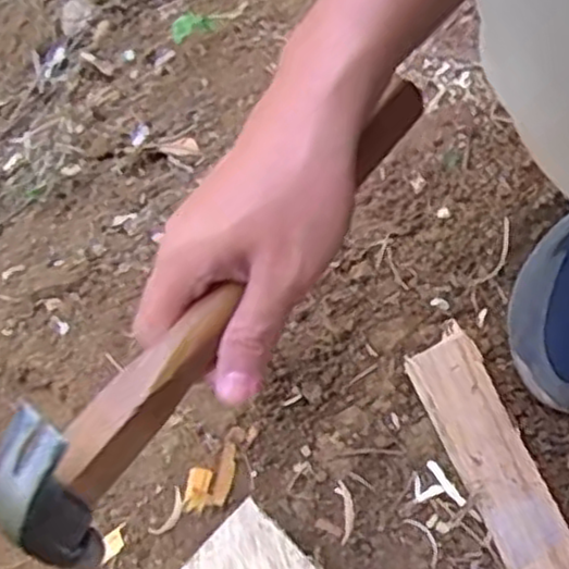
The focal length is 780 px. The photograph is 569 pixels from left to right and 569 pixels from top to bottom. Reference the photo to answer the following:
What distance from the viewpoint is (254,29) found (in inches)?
28.17

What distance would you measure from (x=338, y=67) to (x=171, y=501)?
11.31 inches

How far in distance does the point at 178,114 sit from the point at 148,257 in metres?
0.169

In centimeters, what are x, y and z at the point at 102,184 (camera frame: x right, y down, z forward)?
(-16.5, -9.1, 70.8)

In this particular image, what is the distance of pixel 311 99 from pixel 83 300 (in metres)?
0.340

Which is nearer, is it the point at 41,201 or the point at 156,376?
the point at 156,376

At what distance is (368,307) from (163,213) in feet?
0.722

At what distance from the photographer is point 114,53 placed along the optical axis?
899 millimetres

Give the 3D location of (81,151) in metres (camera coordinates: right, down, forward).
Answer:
(-0.192, -0.125, 0.735)

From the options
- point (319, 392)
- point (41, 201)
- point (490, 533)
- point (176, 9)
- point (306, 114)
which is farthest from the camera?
point (176, 9)

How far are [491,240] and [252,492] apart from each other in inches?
8.40

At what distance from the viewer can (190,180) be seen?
0.658 meters

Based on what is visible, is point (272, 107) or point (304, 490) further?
point (304, 490)

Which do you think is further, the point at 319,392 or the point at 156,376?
the point at 319,392

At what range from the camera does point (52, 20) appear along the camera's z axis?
1023 mm

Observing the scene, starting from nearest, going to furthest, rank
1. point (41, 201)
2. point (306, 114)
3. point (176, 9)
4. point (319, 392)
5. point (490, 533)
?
point (306, 114), point (490, 533), point (319, 392), point (41, 201), point (176, 9)

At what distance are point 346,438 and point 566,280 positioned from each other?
0.153 metres

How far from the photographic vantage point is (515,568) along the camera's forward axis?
40.6 cm

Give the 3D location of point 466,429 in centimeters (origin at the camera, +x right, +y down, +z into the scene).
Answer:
(9.9, 7.9, 42.7)

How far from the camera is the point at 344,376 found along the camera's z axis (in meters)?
0.484

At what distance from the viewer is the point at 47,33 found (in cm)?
101.7

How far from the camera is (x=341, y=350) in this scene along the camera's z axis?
1.616ft

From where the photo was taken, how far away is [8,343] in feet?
2.115
